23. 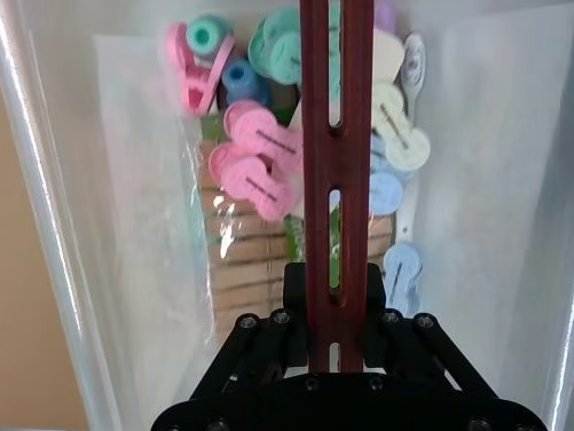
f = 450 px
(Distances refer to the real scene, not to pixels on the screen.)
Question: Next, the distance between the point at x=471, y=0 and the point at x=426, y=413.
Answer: 26.0 centimetres

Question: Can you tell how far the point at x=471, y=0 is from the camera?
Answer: 27.8 centimetres

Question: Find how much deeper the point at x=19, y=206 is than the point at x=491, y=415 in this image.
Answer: 26.9 centimetres

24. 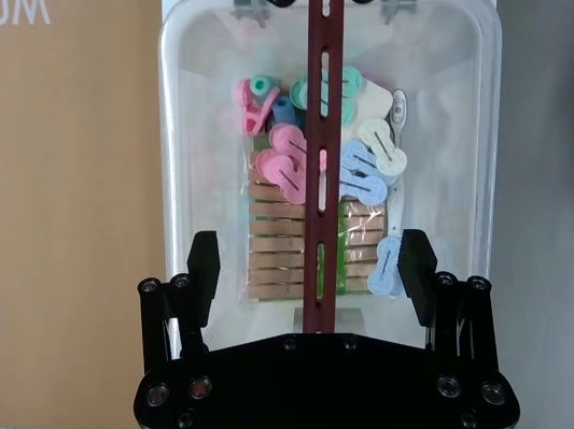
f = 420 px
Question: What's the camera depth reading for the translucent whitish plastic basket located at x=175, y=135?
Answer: 25.9 centimetres

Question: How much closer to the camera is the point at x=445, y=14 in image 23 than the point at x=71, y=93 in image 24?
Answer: 16.2 centimetres

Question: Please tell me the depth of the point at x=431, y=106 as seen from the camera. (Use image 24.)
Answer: 37.7 centimetres

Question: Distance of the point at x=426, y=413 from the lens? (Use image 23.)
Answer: 11.1 centimetres

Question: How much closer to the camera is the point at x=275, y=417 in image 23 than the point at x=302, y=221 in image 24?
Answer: 26.3 centimetres

